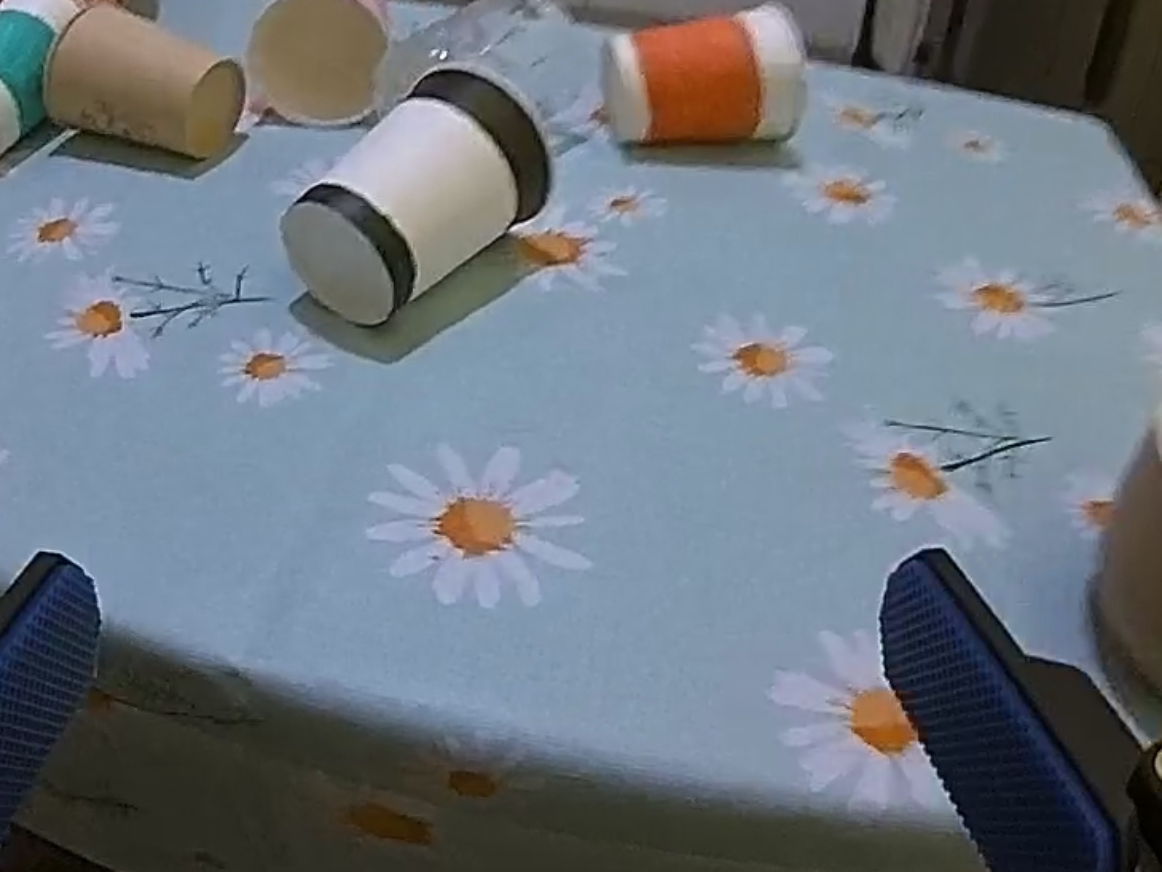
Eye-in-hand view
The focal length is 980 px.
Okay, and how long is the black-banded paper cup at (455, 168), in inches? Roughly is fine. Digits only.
4

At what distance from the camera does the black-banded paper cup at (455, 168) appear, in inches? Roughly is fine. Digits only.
14

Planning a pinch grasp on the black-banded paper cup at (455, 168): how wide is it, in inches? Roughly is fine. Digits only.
2

